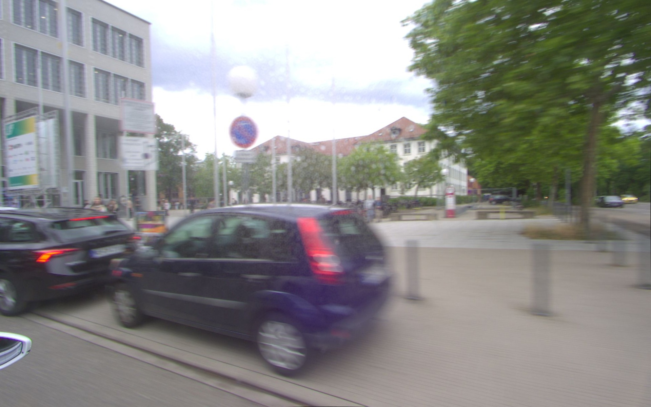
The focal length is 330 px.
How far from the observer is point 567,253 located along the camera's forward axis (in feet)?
25.6

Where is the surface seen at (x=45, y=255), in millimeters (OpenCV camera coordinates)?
(-3900, 611, 4638)

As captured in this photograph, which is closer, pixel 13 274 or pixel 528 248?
pixel 13 274

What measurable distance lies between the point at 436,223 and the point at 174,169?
67231 mm

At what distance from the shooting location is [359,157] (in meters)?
25.2

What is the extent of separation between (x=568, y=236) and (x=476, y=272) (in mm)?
5960

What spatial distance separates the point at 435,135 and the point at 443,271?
29.4ft

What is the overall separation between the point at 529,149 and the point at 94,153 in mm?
35079

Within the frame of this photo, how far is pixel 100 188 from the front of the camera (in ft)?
116

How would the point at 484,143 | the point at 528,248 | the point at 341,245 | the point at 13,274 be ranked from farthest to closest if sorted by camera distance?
the point at 484,143
the point at 528,248
the point at 13,274
the point at 341,245

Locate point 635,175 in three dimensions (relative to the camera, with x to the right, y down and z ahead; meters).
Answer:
(72.86, -7.83, 78.45)

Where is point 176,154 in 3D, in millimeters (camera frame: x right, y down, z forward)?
(-31636, -11197, 70641)

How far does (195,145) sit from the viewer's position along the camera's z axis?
240 feet

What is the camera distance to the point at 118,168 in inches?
1437

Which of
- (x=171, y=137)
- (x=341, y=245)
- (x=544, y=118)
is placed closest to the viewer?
(x=341, y=245)

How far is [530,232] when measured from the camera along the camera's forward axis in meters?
11.1

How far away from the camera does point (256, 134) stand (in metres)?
6.18

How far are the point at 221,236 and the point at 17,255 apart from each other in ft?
11.3

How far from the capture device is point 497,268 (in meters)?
6.68

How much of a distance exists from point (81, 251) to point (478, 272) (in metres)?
6.68

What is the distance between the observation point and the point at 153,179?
34300 millimetres

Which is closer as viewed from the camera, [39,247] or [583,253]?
[39,247]

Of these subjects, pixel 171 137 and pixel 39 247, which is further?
pixel 171 137
